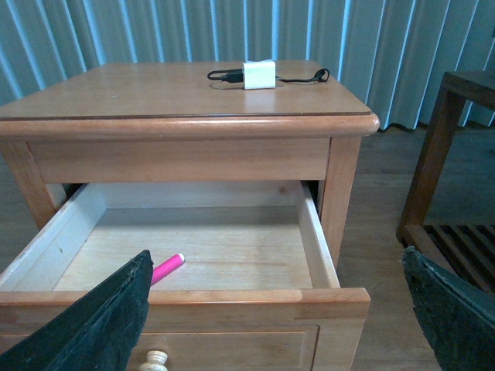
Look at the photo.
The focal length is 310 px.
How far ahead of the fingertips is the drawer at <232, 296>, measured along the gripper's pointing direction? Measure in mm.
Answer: I'd say 97 mm.
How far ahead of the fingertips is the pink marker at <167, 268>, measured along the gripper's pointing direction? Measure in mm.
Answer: I'd say 238 mm.
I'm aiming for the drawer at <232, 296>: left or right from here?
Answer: Easy: left.
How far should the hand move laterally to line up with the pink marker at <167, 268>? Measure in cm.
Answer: Around 12.1 cm to the left.
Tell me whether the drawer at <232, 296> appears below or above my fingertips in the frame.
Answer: In the frame, the drawer at <232, 296> is below the fingertips.
